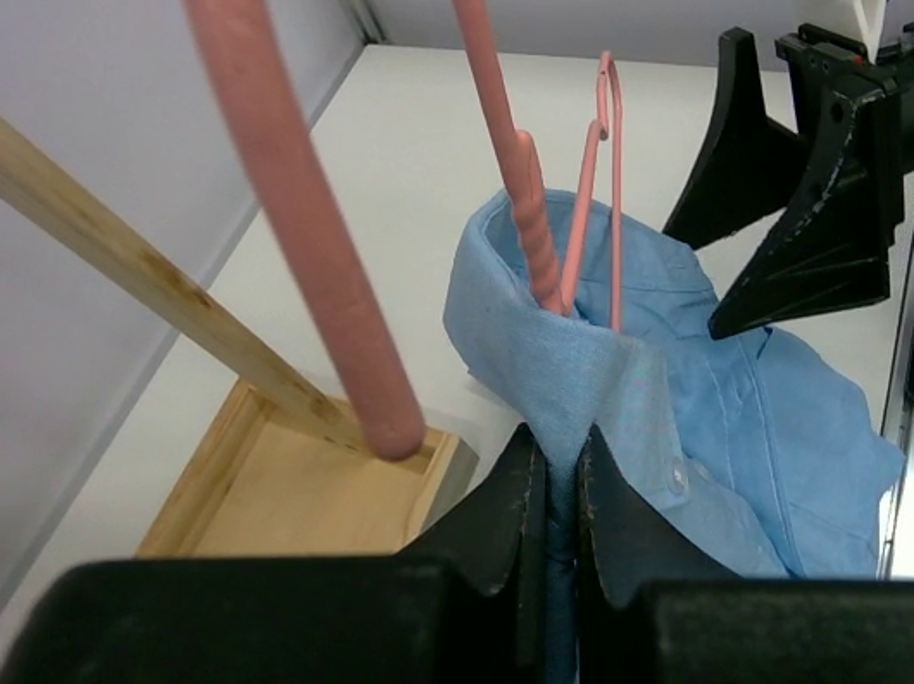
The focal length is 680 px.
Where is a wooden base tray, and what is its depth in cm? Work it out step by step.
Pixel: (262, 490)
Opposite edges: (185, 469), (475, 464)
Apparent size = sqrt((475 - 185)^2 + (469 - 464)^2) = 290 px
Actual size: about 25.8 cm
Distance from the camera = focal length * actual size / apparent size = 680 * 25.8 / 290 = 60.5 cm
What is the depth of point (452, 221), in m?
0.729
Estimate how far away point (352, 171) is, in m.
0.802
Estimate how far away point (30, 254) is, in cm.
61.1
